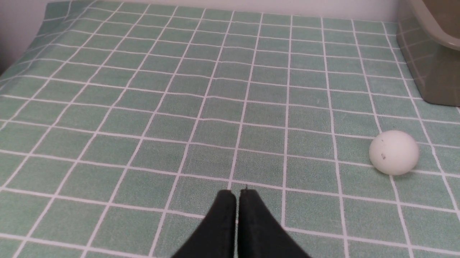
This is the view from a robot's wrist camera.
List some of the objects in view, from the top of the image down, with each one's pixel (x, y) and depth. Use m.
- brown plastic bin: [428, 33], 0.310 m
- white ball: [391, 152], 0.282 m

